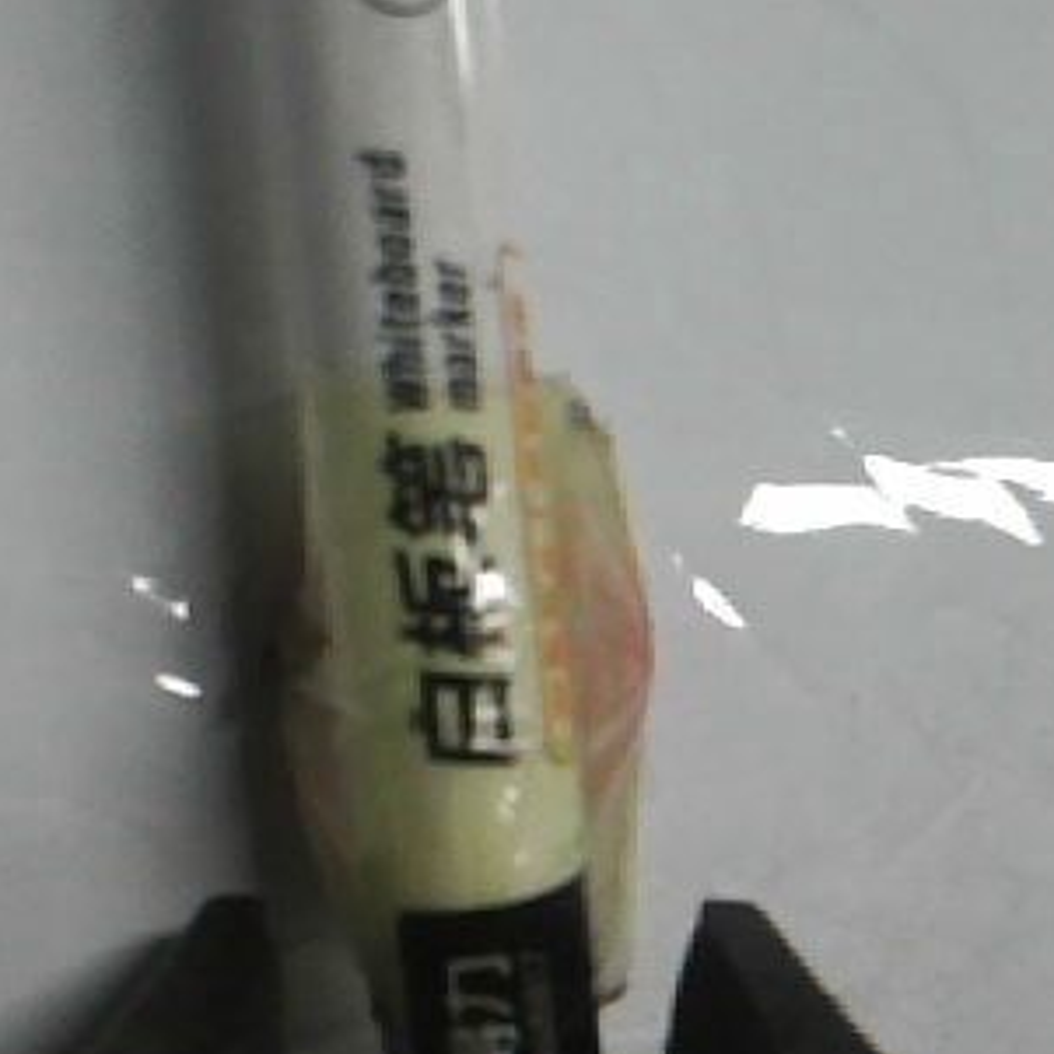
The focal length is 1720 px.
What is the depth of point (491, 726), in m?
0.111
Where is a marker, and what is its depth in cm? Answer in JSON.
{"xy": [435, 681], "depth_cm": 11.1}
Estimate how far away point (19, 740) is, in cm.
12.5
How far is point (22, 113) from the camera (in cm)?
12.0
